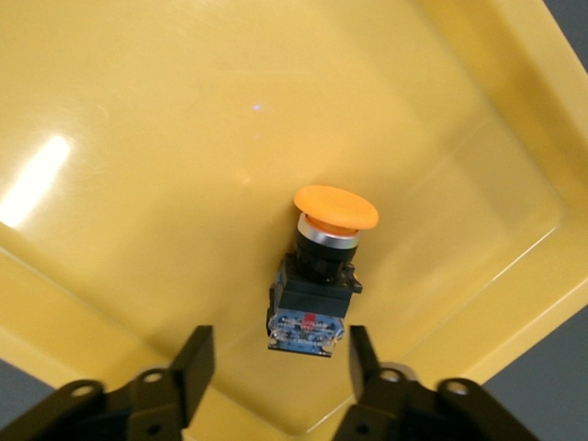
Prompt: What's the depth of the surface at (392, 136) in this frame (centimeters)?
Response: 17.0 cm

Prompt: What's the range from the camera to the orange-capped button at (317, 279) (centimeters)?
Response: 16.1 cm

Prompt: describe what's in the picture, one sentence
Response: An orange mushroom-head pushbutton switch lies in a shiny yellow tray, with two black gripper fingers at the bottom edge of the view.

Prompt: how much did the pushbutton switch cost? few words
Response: Can't tell from the photo

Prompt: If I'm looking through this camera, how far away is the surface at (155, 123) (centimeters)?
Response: 15.9 cm

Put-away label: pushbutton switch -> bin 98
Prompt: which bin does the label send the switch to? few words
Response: Bin 98

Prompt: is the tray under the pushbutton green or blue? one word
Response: Yellow

